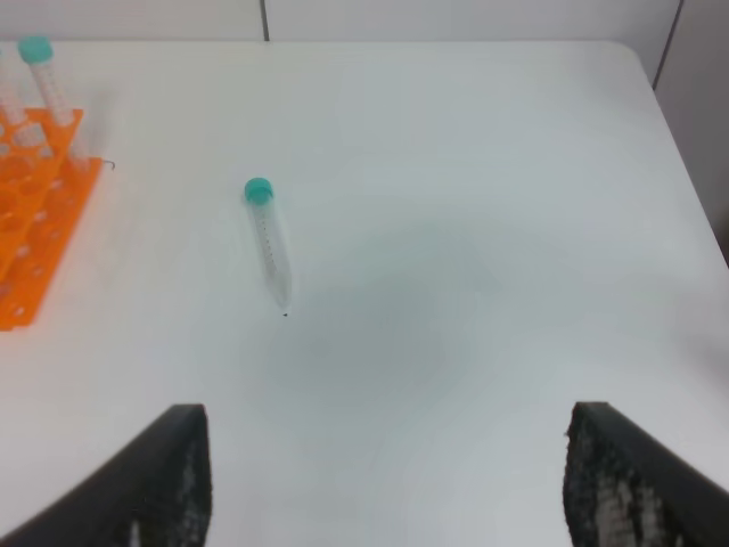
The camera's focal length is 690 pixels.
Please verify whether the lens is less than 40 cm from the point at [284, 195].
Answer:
No.
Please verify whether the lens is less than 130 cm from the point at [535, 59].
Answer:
Yes.
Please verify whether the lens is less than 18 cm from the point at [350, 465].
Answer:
No.
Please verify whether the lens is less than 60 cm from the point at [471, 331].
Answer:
Yes.
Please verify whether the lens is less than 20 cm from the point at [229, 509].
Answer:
No.
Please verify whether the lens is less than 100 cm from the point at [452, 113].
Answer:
Yes.
